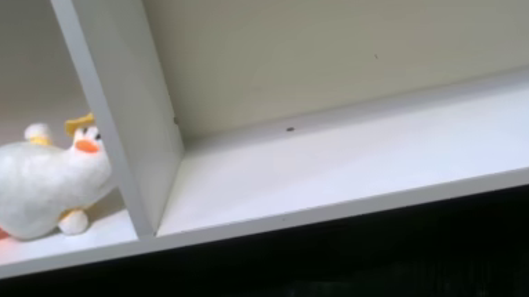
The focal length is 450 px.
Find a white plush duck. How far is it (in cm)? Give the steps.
Location: (43, 181)
Opposite edges: (12, 144), (29, 238)
Size in the image = sqrt((29 - 12)^2 + (238 - 144)^2) = 96 px
Physical size ≈ 7.4 cm
Distance = focal length * physical size / size in the image = 450 * 7.4 / 96 = 34.7 cm
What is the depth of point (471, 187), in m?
0.295
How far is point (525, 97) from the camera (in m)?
0.397
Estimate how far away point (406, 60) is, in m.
0.466
